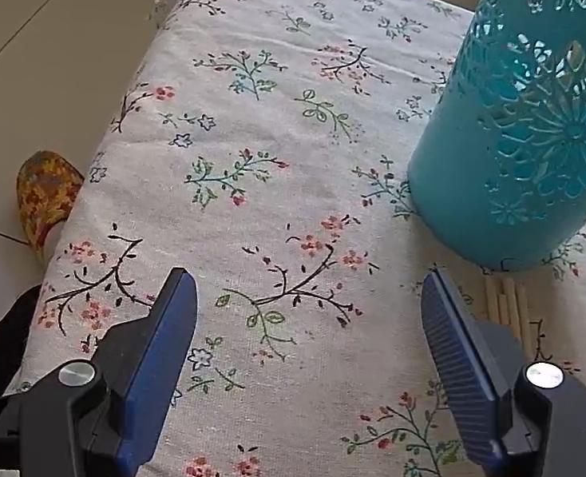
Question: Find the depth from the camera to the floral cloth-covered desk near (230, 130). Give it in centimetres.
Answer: Maybe 25.2 cm.

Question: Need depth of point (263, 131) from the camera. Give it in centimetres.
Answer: I'd say 25.8 cm.

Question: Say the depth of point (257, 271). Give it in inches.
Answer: Somewhere near 8.3 in.

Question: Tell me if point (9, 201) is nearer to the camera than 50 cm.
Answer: No

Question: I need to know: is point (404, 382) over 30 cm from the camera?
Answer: No

